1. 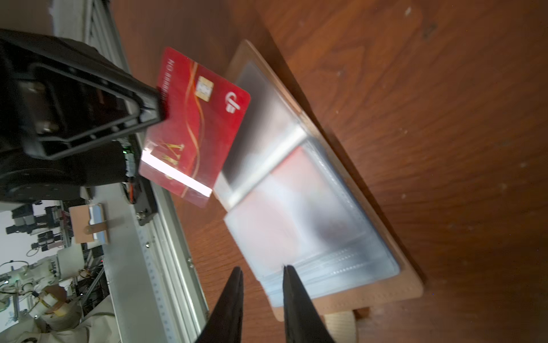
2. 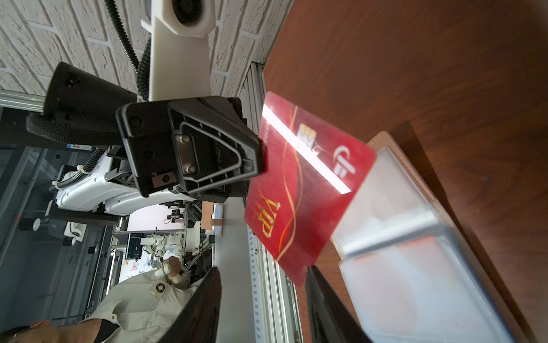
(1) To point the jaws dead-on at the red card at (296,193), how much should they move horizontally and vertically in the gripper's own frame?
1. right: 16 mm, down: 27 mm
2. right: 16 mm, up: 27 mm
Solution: 2
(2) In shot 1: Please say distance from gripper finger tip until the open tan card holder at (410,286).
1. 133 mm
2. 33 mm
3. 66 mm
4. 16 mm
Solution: 3
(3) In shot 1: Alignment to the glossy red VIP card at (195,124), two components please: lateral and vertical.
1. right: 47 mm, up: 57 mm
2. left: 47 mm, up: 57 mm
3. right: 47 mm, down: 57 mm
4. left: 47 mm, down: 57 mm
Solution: 2
